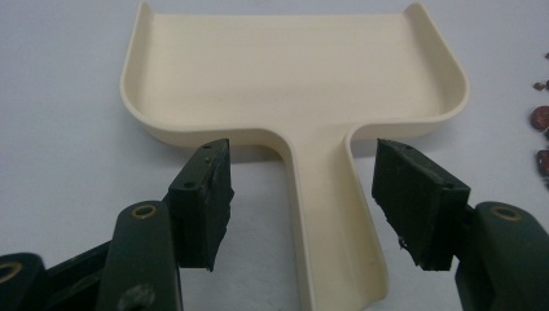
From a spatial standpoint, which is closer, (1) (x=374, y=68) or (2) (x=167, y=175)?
(2) (x=167, y=175)

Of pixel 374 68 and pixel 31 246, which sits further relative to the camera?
pixel 374 68

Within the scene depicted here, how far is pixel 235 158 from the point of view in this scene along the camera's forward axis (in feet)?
0.447

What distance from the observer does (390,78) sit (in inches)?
6.64

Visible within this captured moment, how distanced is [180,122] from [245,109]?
3.4cm

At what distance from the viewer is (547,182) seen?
0.139 meters

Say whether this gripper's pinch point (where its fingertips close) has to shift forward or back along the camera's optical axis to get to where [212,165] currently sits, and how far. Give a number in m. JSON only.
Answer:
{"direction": "back", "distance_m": 0.031}

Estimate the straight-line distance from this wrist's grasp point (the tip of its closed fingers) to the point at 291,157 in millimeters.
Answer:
8

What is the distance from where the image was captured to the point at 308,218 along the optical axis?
0.124 metres

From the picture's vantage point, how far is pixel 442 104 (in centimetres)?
15.8

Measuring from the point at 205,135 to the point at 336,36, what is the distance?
4.80 inches

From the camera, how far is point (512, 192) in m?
0.135

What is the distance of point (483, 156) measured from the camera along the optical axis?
14.5cm

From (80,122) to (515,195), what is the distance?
0.713ft

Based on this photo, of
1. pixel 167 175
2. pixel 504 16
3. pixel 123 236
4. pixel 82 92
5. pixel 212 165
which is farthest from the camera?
pixel 504 16

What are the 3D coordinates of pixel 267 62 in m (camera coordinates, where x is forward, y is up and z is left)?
(0.169, 0.056, 0.004)

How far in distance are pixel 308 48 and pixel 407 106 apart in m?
0.069

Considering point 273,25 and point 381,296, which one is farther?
point 273,25

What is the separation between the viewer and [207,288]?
0.352ft

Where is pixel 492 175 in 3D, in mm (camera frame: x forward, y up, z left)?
(139, -10, -109)

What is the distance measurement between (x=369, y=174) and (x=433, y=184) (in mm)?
69

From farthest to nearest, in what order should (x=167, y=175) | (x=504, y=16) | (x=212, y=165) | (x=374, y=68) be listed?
(x=504, y=16) > (x=374, y=68) > (x=167, y=175) > (x=212, y=165)

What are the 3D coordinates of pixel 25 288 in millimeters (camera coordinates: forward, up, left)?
(49, -23, 44)

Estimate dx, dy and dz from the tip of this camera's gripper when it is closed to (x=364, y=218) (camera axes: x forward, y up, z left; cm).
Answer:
(0.5, -1.9, -2.8)

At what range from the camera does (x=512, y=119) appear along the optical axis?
0.520 ft

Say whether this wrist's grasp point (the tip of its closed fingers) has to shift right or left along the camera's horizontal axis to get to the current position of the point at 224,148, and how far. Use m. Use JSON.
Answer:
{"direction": "left", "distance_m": 0.026}

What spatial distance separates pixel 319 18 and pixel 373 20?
3.9 cm
